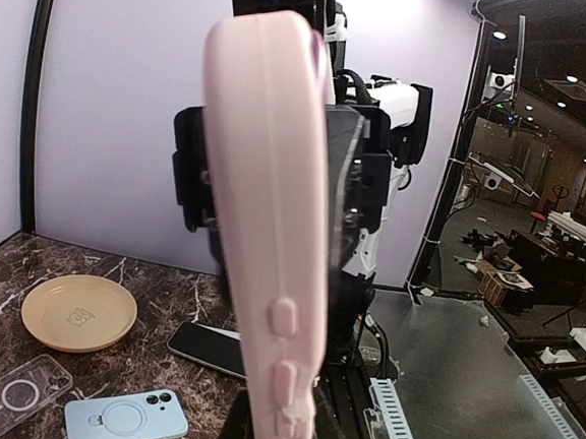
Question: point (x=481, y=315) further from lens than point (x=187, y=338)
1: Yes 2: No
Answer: 1

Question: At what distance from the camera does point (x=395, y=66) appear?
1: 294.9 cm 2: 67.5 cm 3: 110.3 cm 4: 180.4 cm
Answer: 2

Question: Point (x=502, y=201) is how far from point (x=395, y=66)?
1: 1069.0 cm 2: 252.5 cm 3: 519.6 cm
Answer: 3

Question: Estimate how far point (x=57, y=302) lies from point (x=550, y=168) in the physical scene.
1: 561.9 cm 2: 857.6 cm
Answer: 1

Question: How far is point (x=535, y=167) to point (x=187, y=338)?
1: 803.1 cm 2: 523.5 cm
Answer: 2

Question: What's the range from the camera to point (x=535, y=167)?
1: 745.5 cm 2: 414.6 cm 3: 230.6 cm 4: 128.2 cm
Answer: 2

